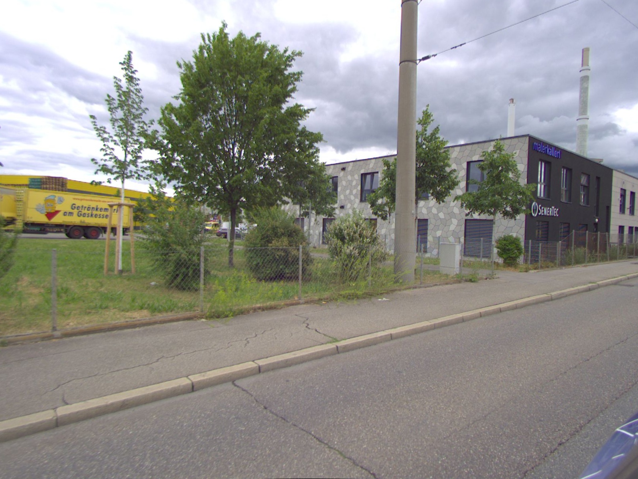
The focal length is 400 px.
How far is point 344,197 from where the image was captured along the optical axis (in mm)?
36451

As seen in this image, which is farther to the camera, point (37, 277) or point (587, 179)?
point (587, 179)

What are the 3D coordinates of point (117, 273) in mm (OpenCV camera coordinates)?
(-4992, 805, 9728)

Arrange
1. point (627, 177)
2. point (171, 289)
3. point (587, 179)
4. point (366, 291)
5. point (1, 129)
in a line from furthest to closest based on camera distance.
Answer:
point (627, 177) > point (587, 179) > point (1, 129) > point (171, 289) > point (366, 291)

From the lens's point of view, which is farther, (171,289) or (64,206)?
(64,206)

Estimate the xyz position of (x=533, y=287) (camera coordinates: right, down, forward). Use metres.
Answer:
(5.76, 1.25, 10.77)

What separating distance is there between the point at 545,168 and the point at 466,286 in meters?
20.7

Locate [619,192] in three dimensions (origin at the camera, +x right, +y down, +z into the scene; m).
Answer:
(27.42, -4.15, 36.59)

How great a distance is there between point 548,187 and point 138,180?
26.2 metres

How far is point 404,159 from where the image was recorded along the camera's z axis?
11136 millimetres

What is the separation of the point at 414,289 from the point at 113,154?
8.02 m

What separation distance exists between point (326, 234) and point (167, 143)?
253 inches

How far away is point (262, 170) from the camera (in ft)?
46.2

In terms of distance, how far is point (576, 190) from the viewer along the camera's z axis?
29506mm

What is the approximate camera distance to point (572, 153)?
1125 inches

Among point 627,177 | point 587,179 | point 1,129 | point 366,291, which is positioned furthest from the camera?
point 627,177

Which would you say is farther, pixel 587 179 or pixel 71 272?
pixel 587 179

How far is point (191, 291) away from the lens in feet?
28.0

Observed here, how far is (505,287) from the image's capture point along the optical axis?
10.5 metres

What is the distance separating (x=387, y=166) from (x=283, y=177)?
3.78 meters

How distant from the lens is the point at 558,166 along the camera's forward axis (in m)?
26.7

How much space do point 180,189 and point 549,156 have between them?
76.7 feet

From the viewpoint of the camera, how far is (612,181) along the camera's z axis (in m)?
35.1
